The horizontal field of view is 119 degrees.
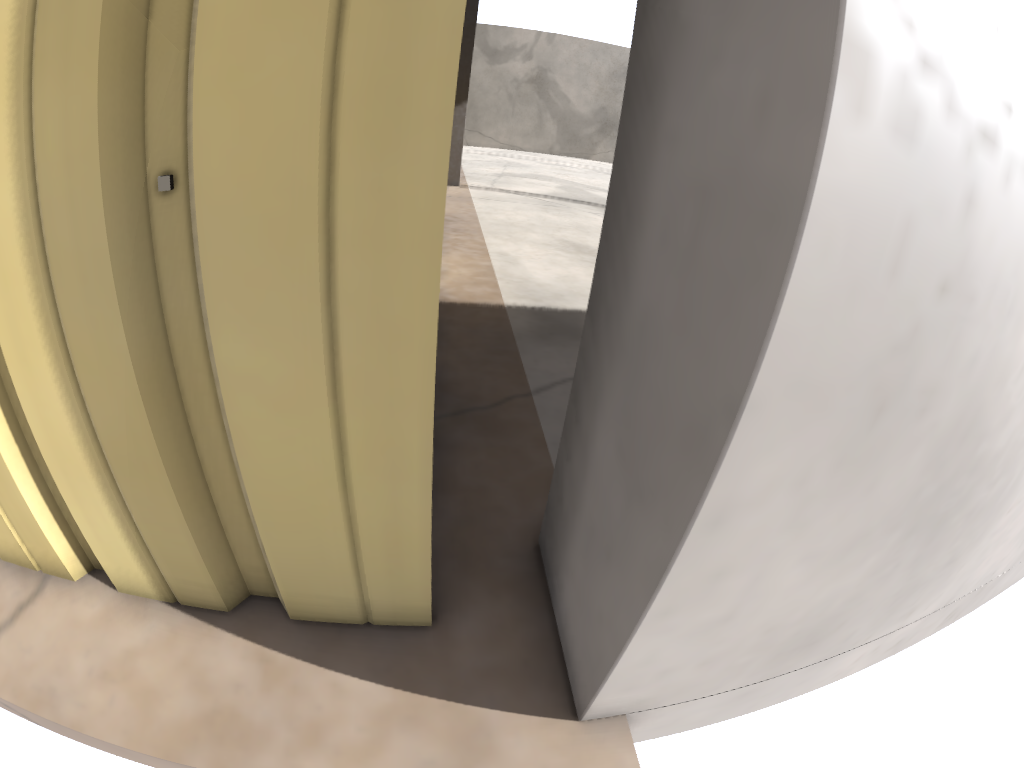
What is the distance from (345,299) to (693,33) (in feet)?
0.720

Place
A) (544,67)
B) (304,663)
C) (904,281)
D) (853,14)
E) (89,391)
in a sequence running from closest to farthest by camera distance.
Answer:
1. (853,14)
2. (904,281)
3. (89,391)
4. (304,663)
5. (544,67)

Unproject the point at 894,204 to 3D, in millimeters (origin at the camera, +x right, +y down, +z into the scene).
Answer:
(139, -65, 133)

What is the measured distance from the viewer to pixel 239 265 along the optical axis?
214 millimetres

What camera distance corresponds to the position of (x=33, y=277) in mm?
189

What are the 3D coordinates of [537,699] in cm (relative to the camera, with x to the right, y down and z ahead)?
(2.0, 25.0, 33.5)

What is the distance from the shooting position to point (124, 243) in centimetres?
20.2

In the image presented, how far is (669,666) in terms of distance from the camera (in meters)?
0.284

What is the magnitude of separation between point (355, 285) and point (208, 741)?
0.350m

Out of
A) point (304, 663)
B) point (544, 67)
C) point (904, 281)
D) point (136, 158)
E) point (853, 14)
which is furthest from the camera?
point (544, 67)

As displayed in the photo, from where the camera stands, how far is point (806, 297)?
14.9 cm

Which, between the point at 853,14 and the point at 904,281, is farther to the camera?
the point at 904,281

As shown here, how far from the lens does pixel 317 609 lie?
14.17 inches

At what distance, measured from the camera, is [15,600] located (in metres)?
0.276

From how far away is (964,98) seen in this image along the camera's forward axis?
4.34 inches

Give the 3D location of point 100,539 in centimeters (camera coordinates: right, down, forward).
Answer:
(-34.6, 13.1, 29.7)

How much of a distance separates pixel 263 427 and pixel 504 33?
6685mm

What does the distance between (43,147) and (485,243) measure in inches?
53.73

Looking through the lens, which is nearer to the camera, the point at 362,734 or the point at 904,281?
the point at 904,281

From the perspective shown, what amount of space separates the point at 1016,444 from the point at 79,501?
0.742 meters

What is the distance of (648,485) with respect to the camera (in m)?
0.247

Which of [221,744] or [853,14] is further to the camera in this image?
[221,744]

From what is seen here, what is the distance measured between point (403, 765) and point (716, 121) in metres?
0.431
